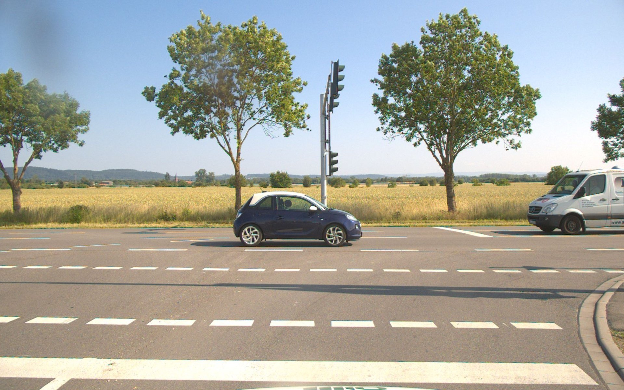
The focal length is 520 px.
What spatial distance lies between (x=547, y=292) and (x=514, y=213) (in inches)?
1117

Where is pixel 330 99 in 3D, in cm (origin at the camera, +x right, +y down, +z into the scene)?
(57, -386, 2292)

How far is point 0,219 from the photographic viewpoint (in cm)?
3352

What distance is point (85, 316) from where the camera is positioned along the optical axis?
6268 mm

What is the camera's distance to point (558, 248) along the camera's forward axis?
1373cm

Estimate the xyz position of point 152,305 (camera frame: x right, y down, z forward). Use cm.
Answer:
(-216, 142, 688)

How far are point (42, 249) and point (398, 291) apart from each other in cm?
1037

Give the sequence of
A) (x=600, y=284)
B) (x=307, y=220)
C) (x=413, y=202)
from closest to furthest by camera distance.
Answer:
(x=600, y=284) → (x=307, y=220) → (x=413, y=202)

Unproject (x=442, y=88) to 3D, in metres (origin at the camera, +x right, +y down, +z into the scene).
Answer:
(8.07, -6.35, 33.87)

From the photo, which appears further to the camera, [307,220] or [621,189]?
[621,189]

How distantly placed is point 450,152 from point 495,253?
70.2 ft

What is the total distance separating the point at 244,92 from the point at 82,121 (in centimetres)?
1141

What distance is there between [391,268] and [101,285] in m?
5.16

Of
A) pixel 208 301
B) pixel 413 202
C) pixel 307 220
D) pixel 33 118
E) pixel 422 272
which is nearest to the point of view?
pixel 208 301

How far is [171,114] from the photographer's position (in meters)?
33.0

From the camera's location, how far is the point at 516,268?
33.4ft

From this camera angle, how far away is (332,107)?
74.9ft

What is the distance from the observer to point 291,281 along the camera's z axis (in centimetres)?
869

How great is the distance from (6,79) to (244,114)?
1465cm

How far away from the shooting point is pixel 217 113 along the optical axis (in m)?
37.9

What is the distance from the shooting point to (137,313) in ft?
21.1

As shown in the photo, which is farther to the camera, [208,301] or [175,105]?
[175,105]

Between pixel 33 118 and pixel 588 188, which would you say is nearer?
pixel 588 188
